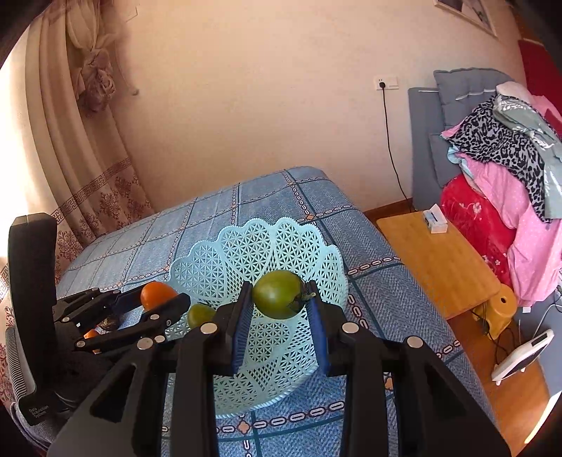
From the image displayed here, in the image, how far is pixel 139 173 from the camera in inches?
41.83

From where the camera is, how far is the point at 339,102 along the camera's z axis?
100.9 cm

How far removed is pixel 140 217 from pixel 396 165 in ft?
5.459

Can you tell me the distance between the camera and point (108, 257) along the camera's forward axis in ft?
1.368

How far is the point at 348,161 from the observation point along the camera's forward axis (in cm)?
120.7

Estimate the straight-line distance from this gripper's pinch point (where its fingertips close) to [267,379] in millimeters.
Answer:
89

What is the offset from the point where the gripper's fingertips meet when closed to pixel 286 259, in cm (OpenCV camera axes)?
(0.8, -0.5, 11.4)

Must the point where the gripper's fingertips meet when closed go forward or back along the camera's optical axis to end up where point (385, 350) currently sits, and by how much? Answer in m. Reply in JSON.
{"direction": "back", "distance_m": 0.063}

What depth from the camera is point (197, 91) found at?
88.8cm

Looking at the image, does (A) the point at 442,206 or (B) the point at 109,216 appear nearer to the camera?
(B) the point at 109,216

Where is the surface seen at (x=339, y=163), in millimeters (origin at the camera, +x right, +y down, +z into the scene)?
(361, -407, 1208)

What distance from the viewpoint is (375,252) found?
250 millimetres

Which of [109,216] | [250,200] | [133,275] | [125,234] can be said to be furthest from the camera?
[109,216]

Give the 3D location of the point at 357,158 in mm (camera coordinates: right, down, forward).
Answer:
(478, -448, 1201)

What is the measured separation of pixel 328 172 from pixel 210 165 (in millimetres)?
682

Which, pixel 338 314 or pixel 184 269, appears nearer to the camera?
pixel 338 314

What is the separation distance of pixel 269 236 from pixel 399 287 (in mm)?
161

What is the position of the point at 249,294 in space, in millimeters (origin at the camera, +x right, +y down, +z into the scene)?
(-16, 33, 112)

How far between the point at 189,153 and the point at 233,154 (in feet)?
0.808

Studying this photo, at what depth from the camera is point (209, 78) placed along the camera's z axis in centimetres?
86.0

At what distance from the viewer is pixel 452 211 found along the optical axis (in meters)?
0.925

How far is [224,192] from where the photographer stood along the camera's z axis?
53.8 centimetres

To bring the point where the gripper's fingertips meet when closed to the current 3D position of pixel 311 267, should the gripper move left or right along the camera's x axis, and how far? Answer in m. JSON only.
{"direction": "right", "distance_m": 0.031}

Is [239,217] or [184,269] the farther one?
[239,217]

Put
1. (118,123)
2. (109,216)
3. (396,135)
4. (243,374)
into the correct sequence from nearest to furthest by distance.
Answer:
(243,374), (109,216), (118,123), (396,135)

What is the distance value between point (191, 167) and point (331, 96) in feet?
2.856

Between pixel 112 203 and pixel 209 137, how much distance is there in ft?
1.968
